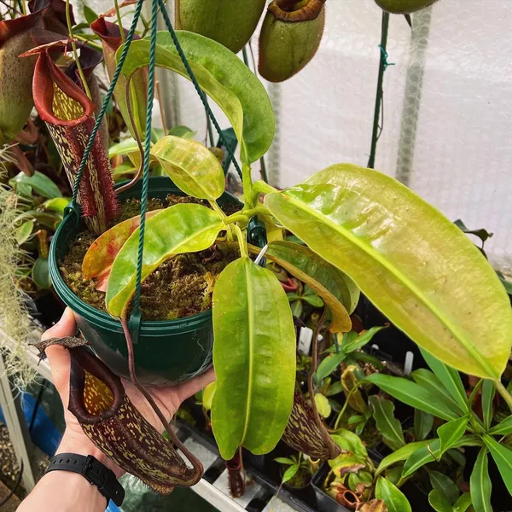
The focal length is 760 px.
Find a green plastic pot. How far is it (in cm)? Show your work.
Location: (154, 337)
Opposite edges: (72, 216), (178, 381)
Apparent size = √((178 - 72)² + (381 - 216)²) = 196 px
Physical size ≈ 16.7 cm
Depth = focal length · physical size / apparent size = 760 · 16.7 / 196 = 64.8 cm
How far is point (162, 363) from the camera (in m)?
0.64
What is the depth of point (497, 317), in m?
0.48
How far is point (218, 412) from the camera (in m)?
0.57
